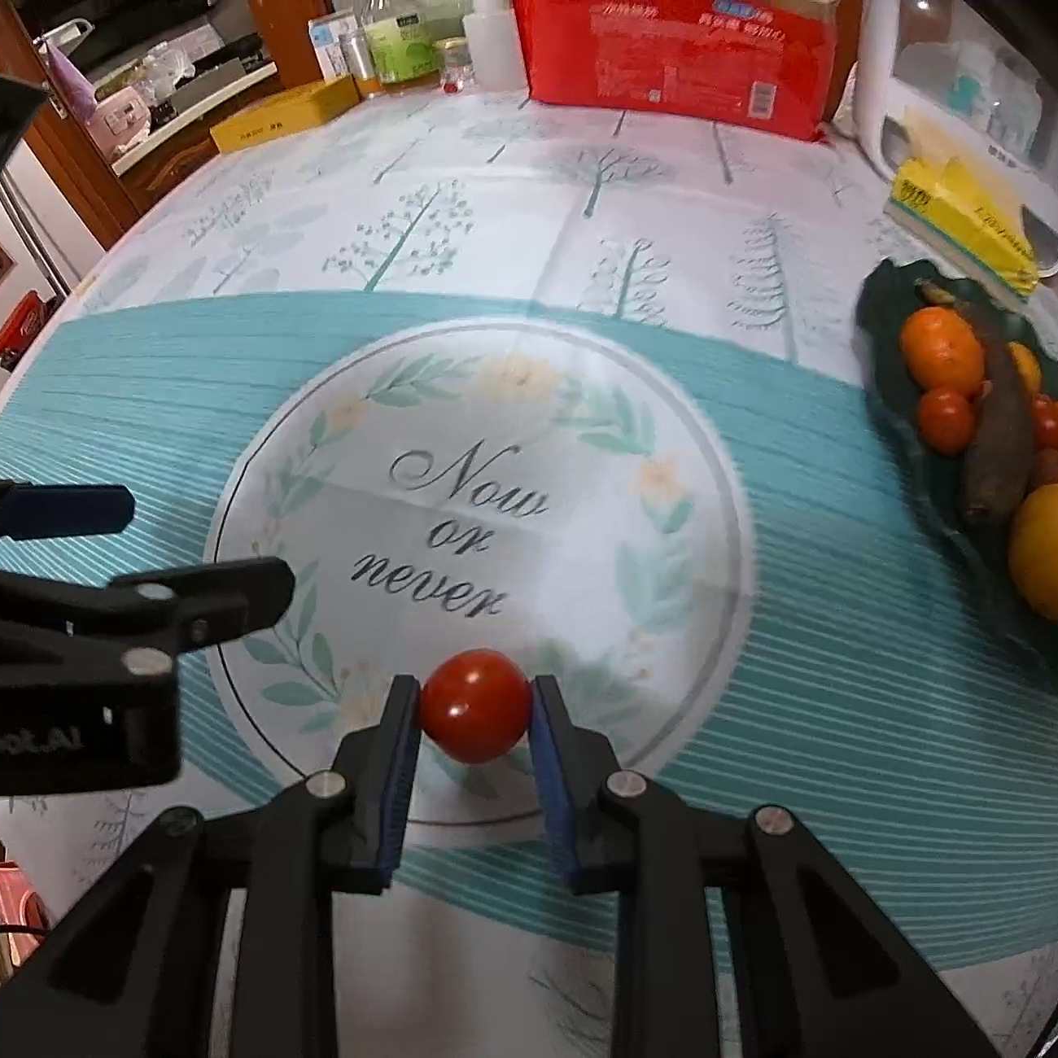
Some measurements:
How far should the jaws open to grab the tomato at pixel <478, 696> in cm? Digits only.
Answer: 2.6
